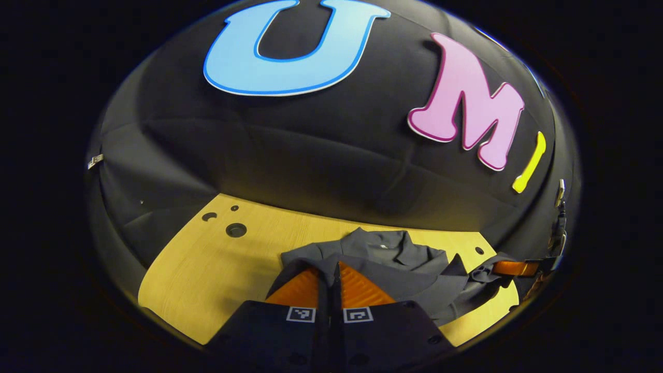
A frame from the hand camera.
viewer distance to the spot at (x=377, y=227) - 47 cm.
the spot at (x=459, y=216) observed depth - 42 cm.
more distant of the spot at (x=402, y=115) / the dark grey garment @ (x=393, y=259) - The dark grey garment @ (x=393, y=259).
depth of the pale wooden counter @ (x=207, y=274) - 23 cm.
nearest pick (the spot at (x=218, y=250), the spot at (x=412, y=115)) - The spot at (x=412, y=115).
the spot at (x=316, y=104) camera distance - 24 cm.
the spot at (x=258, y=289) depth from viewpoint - 24 cm.
